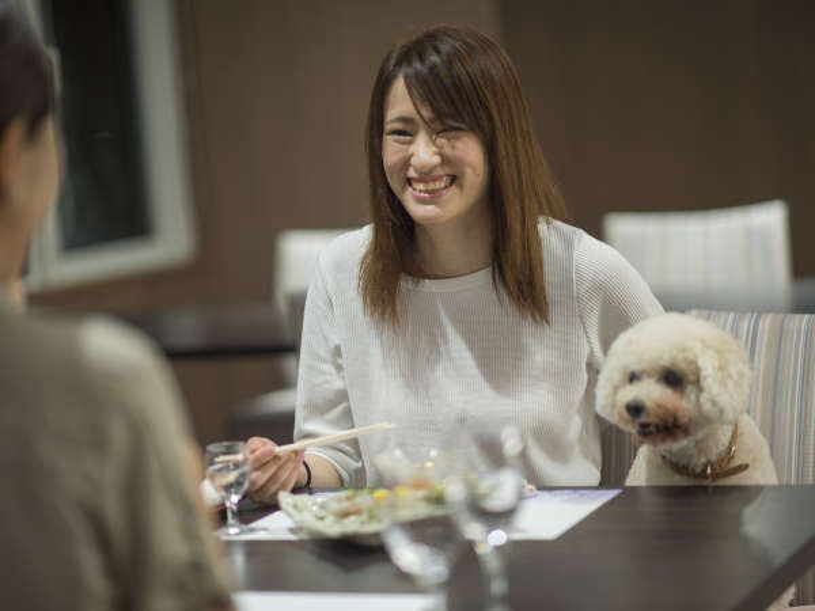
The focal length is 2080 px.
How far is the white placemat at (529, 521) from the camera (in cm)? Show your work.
Opposite edges: (248, 526), (593, 511)
True span ≈ 33.7 cm
Span in pixels = √((593 − 248)² + (526 − 511)²) = 345 px
Distance from the camera = focal length × true span / span in pixels = 2080 × 33.7 / 345 = 203.2 cm
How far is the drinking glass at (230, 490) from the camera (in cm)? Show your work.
Opposite edges: (227, 441), (230, 535)
True span ≈ 9.3 cm
Span in pixels = √((230 − 227)² + (535 − 441)²) = 94 px
Distance from the camera = focal length × true span / span in pixels = 2080 × 9.3 / 94 = 205.8 cm
